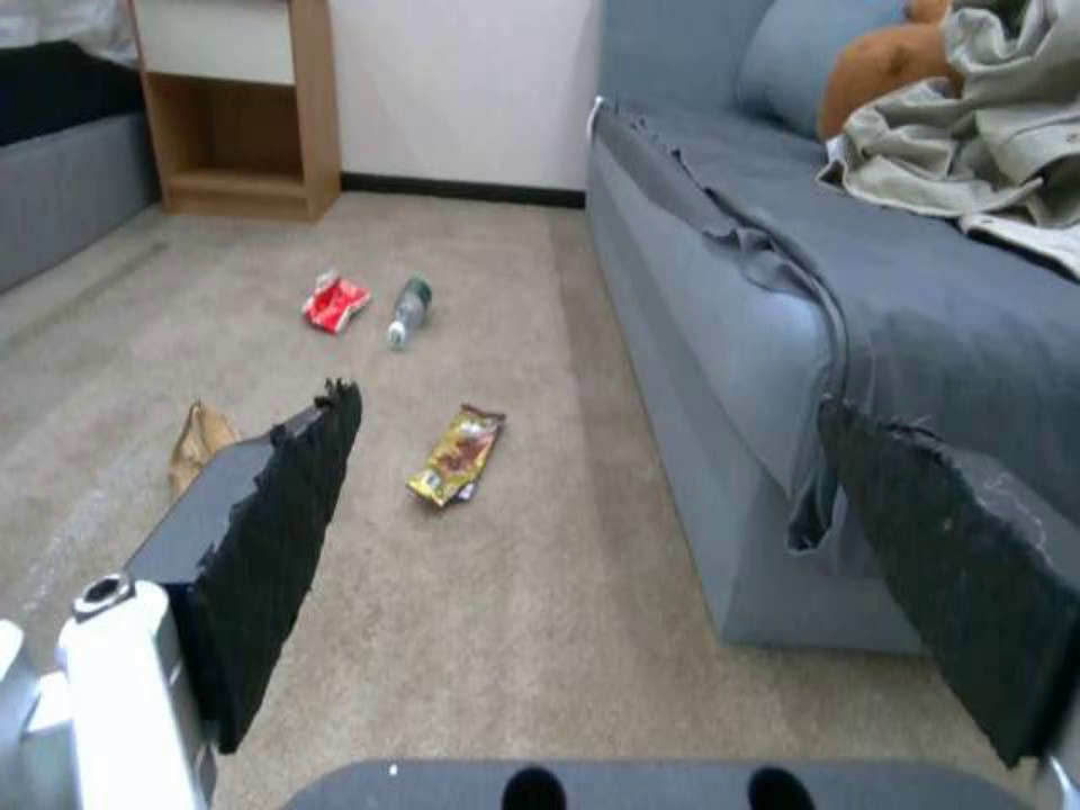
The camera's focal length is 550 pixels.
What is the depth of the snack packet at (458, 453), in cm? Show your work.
True size ≈ 7.8 cm
Edges: (440, 440), (482, 470)
Size in the image = √((482 − 440)² + (470 − 440)²) = 52 px
Distance from the camera = focal length × true size ÷ size in the image = 550 × 7.8 ÷ 52 = 82.5 cm
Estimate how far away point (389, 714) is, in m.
0.510
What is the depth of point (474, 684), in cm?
54.1
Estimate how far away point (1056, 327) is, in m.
0.448
